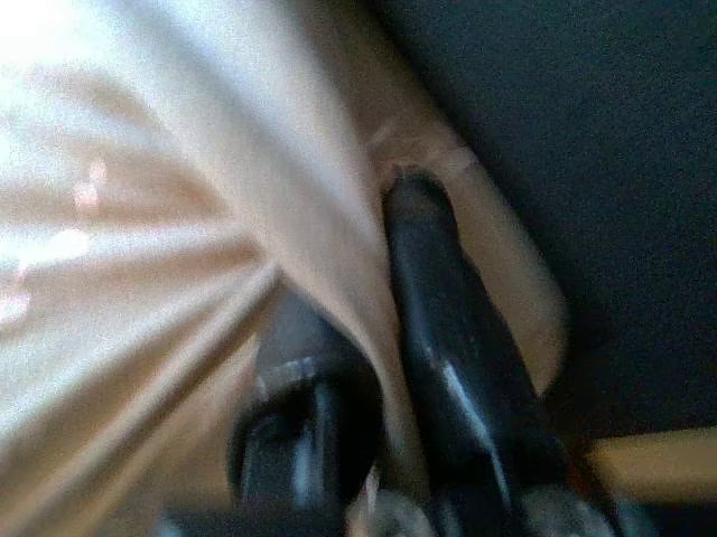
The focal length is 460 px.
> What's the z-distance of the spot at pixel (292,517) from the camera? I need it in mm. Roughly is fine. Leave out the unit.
59
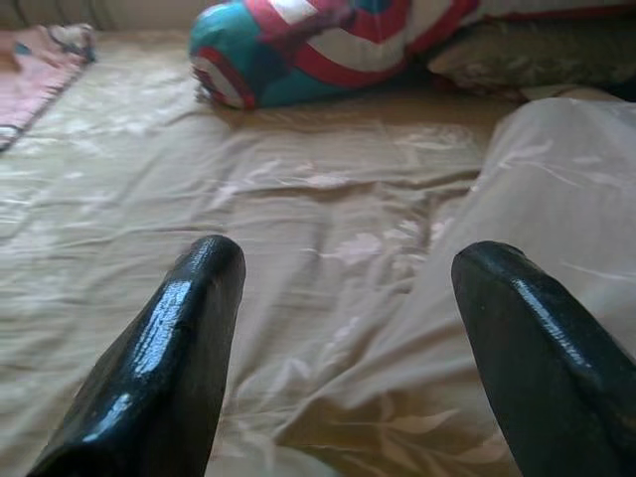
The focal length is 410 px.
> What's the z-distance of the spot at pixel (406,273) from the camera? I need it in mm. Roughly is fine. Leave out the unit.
480
